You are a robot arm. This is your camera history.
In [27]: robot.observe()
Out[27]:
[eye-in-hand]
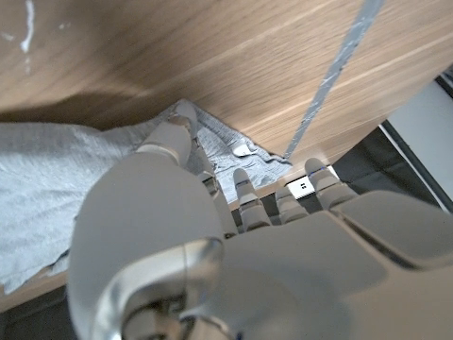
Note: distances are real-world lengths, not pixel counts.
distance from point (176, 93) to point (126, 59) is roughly 4.7 centimetres
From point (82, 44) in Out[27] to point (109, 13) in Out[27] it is 2.0 centimetres.
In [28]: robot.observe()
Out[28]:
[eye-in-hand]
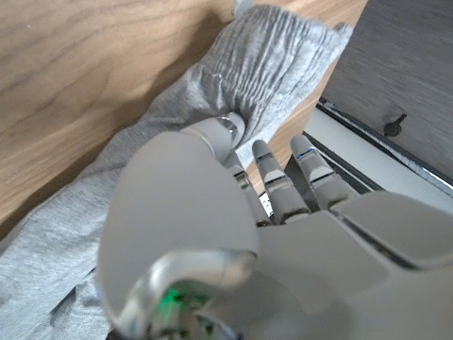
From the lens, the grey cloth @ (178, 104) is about 13.7 centimetres away.
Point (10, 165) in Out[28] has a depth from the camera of 10.2 centimetres.
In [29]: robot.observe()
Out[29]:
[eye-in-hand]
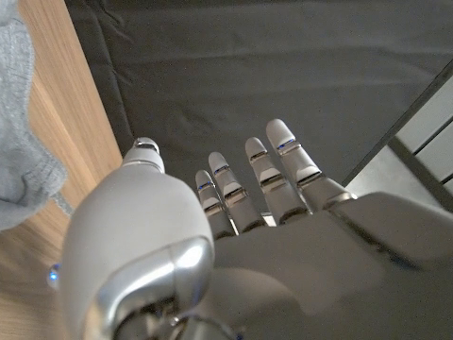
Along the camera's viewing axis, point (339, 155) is 74.1 centimetres out.
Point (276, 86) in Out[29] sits 51.0 centimetres from the camera.
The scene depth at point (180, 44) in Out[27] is 13.1 centimetres.
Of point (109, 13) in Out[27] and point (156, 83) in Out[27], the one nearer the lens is point (109, 13) in Out[27].
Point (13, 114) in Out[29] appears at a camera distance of 19.8 centimetres.
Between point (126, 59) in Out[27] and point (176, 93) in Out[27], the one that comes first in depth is point (126, 59) in Out[27].
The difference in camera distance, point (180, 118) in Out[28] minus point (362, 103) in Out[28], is -139.9 centimetres.
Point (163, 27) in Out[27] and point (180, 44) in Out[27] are 1.6 centimetres apart.
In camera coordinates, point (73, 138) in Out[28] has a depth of 11.7 centimetres.
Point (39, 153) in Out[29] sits 22.8 centimetres from the camera.
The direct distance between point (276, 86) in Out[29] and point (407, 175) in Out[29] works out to 141.7 centimetres.
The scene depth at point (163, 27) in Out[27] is 11.7 centimetres.
